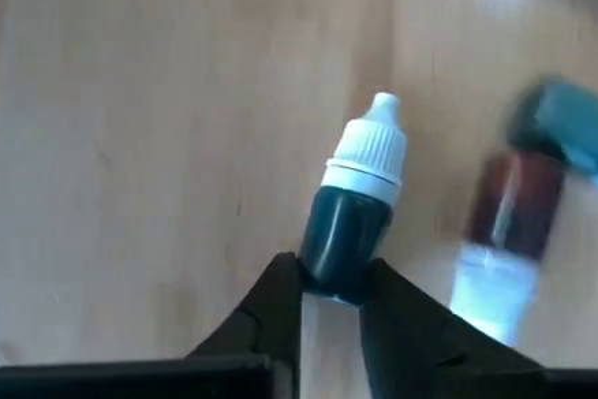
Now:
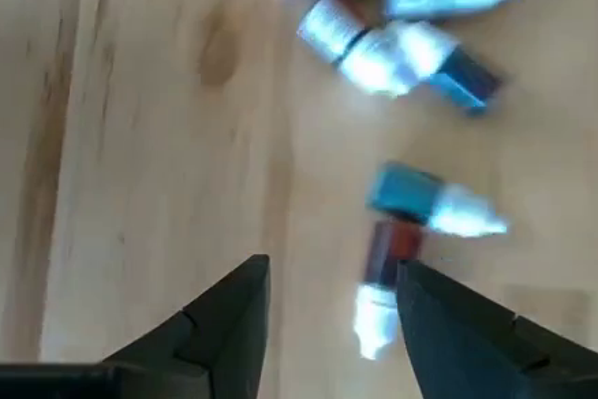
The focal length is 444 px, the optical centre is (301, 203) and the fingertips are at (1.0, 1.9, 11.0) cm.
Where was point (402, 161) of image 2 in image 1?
[571, 81]
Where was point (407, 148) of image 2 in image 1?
[563, 59]
